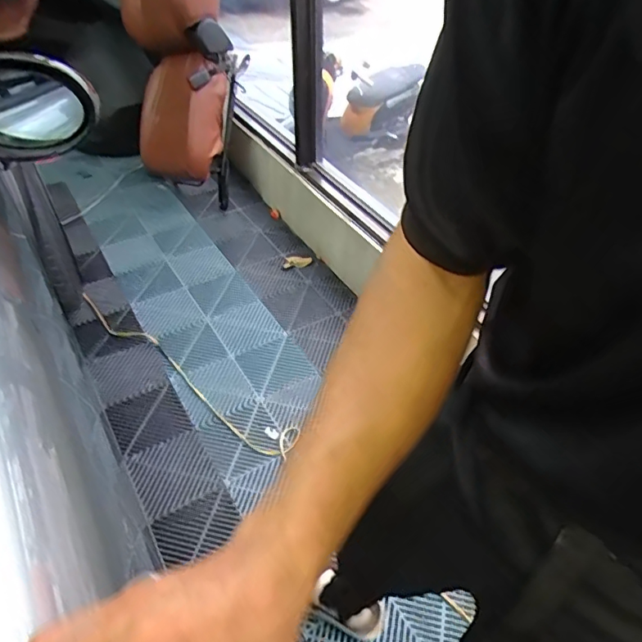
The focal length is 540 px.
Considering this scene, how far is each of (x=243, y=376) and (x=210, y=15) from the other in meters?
1.180

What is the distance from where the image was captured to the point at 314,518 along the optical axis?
29.3 cm

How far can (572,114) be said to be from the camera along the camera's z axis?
23.7cm

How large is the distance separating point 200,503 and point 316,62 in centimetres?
134.0

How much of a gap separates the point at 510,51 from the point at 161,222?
1.871 meters

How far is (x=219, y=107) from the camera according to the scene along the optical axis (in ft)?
6.433

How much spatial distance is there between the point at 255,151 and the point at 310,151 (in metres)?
0.324

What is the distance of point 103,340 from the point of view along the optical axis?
160.0cm

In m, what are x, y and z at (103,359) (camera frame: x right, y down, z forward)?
(-0.631, 0.110, 1.557)

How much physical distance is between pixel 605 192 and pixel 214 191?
6.566ft

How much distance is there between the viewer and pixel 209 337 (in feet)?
5.432

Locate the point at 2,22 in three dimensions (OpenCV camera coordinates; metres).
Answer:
(-1.088, -1.021, 1.835)

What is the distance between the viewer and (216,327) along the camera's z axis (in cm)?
168.0

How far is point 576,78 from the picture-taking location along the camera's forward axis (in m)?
0.234

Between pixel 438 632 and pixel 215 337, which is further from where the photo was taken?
pixel 215 337

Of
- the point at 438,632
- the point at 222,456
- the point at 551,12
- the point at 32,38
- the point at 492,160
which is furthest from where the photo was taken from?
the point at 32,38

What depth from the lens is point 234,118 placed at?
199.7 cm

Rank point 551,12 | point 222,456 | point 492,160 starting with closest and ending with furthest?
1. point 551,12
2. point 492,160
3. point 222,456

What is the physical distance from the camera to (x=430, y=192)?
0.332 metres

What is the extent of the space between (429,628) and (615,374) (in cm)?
101.7

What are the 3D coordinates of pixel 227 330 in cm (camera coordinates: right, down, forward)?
(-29.4, 2.9, 168.0)

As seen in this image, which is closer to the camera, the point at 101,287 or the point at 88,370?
the point at 88,370

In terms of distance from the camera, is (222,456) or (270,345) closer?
(222,456)
